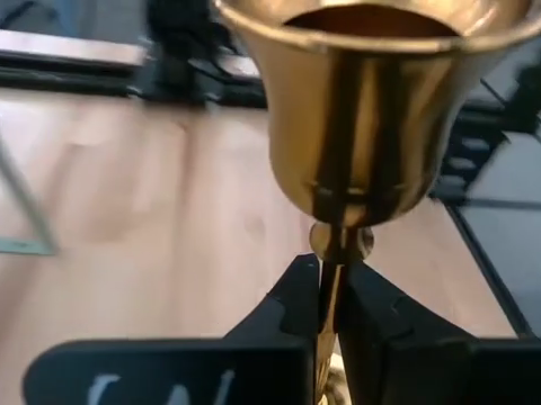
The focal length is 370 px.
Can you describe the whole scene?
A shiny gold-coloured goblet is held by its thin stem between the black fingers of a gripper. Behind it is a blurry, light wooden surface with black bars along its far side. Part of a pale green object shows at the left edge.
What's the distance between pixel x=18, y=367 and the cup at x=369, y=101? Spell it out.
thirty-two centimetres
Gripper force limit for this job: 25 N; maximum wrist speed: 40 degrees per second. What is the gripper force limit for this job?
25 N
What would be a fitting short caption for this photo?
Shiny metallic goblet between gripper fingers
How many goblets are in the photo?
There is one goblet.
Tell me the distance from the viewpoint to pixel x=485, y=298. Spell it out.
thirty-seven centimetres
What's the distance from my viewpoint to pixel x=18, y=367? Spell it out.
twenty-seven centimetres
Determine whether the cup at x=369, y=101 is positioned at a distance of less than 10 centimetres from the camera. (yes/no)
yes
